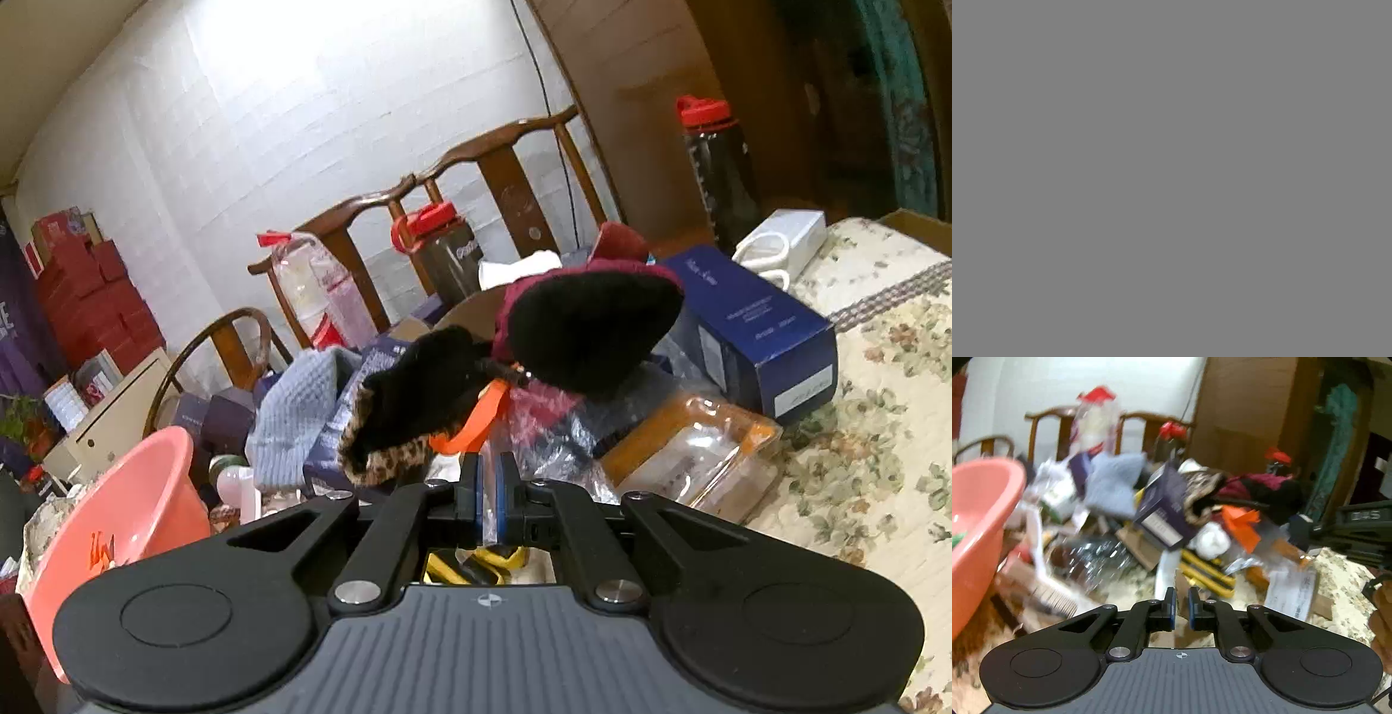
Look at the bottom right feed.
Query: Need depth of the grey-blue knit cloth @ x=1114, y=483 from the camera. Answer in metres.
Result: It's 0.232 m away.
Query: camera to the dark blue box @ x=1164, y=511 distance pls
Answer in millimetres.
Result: Close to 206 mm.
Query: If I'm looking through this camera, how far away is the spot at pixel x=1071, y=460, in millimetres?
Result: The spot at pixel x=1071, y=460 sits about 247 mm away.
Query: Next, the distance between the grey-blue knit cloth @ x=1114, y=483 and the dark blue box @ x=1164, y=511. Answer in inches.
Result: roughly 3.1 in
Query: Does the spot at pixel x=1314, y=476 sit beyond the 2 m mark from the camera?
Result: no
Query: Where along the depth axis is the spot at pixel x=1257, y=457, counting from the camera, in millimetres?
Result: Somewhere near 781 mm.
